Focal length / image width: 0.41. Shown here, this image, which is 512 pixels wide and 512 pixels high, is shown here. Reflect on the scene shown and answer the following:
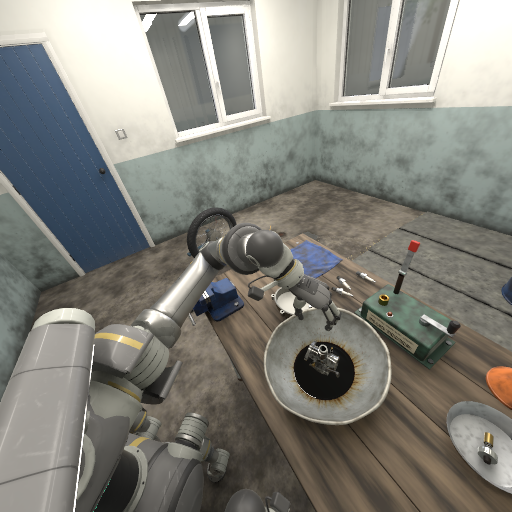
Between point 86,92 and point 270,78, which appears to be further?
point 270,78

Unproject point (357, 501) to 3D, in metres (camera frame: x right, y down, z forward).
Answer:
(0.198, 0.479, 0.438)

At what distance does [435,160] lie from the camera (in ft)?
7.700

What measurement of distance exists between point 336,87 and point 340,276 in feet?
10.386

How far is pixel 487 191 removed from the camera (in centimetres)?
210.6

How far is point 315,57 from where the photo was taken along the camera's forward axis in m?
2.965

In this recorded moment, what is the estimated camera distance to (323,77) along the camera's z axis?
3.011 meters

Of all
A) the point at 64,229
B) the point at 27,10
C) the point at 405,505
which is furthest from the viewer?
the point at 64,229

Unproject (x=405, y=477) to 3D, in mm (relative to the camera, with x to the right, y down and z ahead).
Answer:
(302, 448, 453)

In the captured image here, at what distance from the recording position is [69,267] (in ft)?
8.465

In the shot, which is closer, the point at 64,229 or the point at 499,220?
the point at 499,220

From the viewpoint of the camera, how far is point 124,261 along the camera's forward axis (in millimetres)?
2792

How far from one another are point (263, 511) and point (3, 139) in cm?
298.0

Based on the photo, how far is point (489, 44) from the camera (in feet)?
5.693

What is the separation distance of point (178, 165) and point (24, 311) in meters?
2.135

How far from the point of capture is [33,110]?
6.253ft

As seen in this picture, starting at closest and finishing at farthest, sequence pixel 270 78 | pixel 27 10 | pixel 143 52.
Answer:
pixel 27 10
pixel 143 52
pixel 270 78

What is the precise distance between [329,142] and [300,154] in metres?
0.449

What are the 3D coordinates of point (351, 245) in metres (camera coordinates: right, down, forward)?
(1.008, -0.111, 2.368)

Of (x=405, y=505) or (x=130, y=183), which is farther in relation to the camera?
(x=130, y=183)

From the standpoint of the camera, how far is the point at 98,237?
8.522 feet

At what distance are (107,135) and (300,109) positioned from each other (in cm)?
248.4

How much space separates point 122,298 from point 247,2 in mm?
3377
